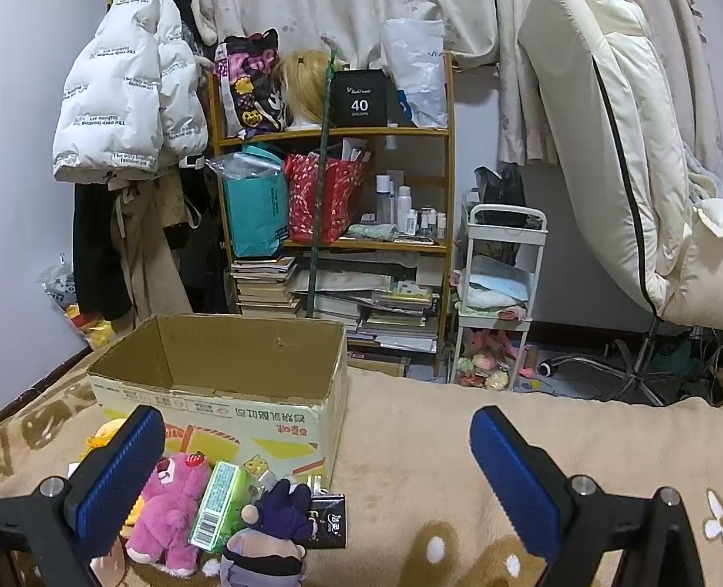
**Question:** I want to know how far the blanket located at <437, 461> is from the camera.
**Answer:** 34.5 cm

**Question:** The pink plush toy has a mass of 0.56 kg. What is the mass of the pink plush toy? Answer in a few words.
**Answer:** 0.56 kg

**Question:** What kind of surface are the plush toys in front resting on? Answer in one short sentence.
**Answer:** They are resting on a soft beige and brown patterned blanket.

**Question:** Based on this photo, what's the distance between the cardboard box located at <226, 378> and the blanket located at <437, 461>?
**Answer:** 27.3 cm

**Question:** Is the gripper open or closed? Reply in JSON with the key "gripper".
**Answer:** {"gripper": "open"}

**Question:** Between the spot at <261, 427> and the pink bear located at <170, 513>, what's closest to the camera?
**Answer:** The pink bear located at <170, 513>

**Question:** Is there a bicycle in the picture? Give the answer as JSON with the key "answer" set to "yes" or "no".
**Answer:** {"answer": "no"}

**Question:** Work out how far the cardboard box located at <226, 378> is from the camera's viewpoint.
**Answer:** 42.5 cm

